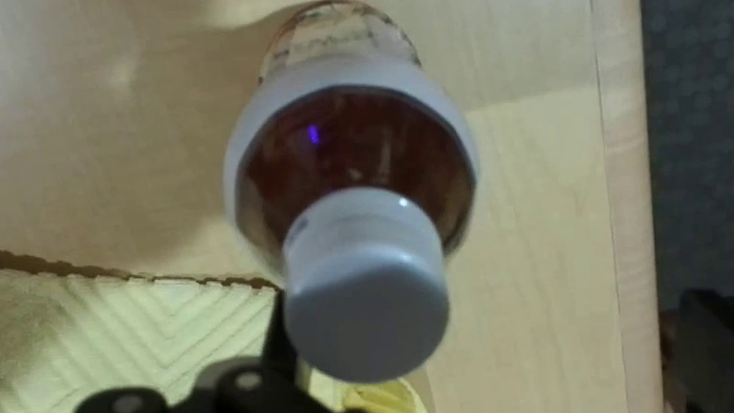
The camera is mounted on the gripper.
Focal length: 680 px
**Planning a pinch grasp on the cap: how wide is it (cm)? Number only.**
3.2

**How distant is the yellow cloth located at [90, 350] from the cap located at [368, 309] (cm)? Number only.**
25.0

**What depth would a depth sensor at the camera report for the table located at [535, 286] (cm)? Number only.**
36.9

